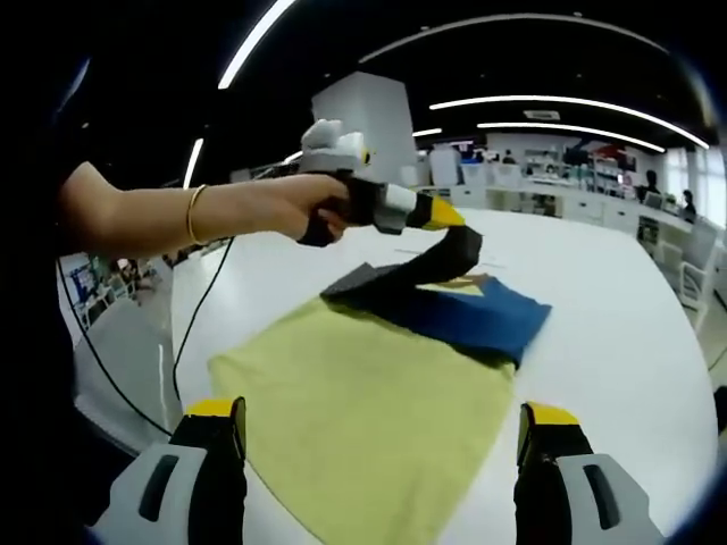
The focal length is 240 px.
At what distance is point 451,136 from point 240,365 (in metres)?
7.22

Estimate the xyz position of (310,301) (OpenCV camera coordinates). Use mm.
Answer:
(-118, 15, 422)

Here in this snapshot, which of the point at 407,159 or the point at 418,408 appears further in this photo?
the point at 407,159

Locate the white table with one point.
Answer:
[613, 284]

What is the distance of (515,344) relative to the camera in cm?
23.3

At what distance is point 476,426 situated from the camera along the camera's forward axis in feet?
0.58

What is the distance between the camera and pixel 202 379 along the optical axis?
0.28 meters

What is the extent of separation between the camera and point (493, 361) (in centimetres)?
23.7

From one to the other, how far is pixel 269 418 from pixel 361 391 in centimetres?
10.7

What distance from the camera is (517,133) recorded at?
471.2cm

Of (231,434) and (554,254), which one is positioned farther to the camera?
(554,254)

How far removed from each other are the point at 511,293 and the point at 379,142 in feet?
9.92

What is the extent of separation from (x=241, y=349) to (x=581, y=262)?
27.51 inches

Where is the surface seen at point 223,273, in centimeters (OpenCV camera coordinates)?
(-56.8, -7.4, 76.2)

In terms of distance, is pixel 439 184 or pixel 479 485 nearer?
pixel 479 485

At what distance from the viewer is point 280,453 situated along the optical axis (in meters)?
0.18

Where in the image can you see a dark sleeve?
(437, 263)

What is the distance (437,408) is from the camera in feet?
0.67

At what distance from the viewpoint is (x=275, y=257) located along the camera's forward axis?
0.79m
